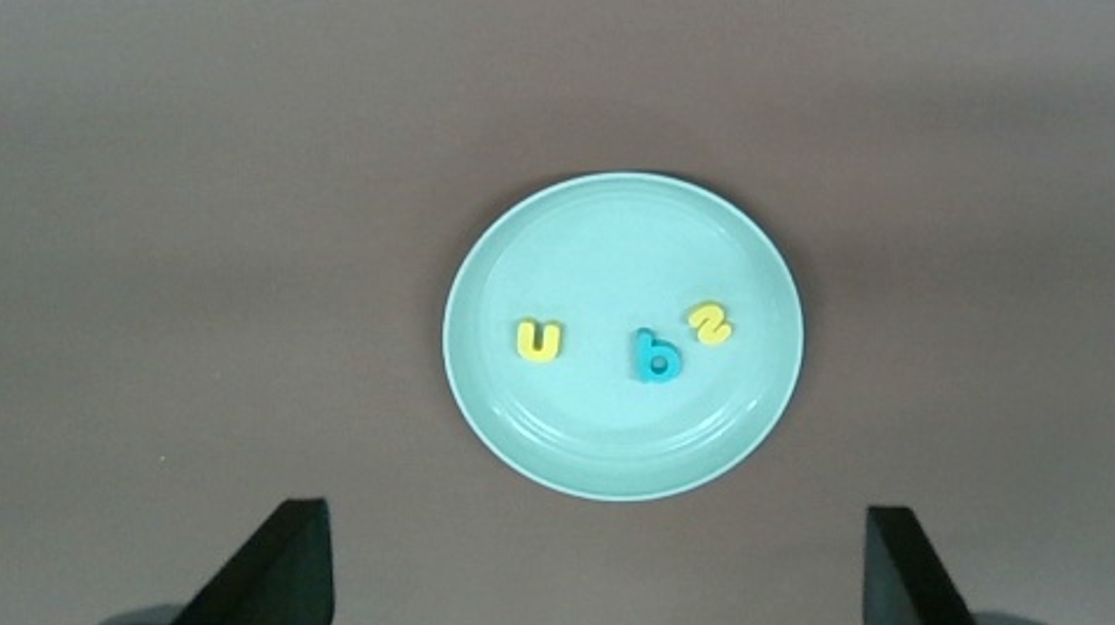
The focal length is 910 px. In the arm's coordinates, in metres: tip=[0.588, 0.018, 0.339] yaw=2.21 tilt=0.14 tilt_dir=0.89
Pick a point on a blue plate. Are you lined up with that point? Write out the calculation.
Blue plate: pixel (621, 326)
Spot straight below the gripper: (616, 148)
Error right in the picture ≈ 0.000 m
Error up in the picture ≈ -0.104 m
Picture right, in the arm's axes = (cos(yaw), sin(yaw)) = (cos(2.21), sin(2.21)) = (-0.597, 0.803)
Picture up, in the arm's axes = (-sin(yaw), cos(yaw)) = (-0.803, -0.597)
Move = error right * picture right + error up * picture up = 0.000 * (-0.597, 0.803) + (-0.104) * (-0.803, -0.597) = (0.084, 0.062) m
Goal = tip + move = (0.588, 0.018) + (0.084, 0.062) = (0.672, 0.080) m
Length of the move = sqrt(0.084^2 + 0.062^2) = 0.104 m
Lined up (within 0.02 m)? 0.104 >= 0.02, so no
